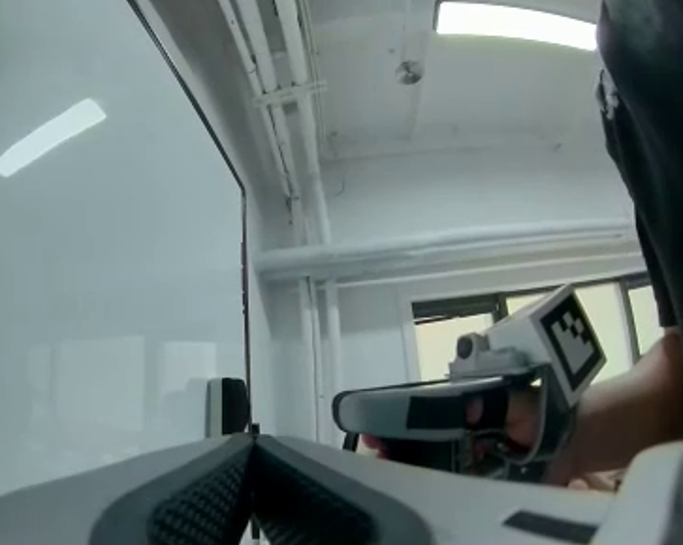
<question>How far does the surface at <414, 314> lie from the point of view of this shot?</question>
<answer>2.53 m</answer>
<question>How much more distant than the surface at <63, 292> is the surface at <407, 108>?</question>
<answer>2.37 m</answer>
<question>Quick one: depth of the surface at <292, 395>?</question>
<answer>2.06 m</answer>
<question>Along the viewing direction, how far away is the surface at <384, 337>?</question>
<answer>2.32 m</answer>
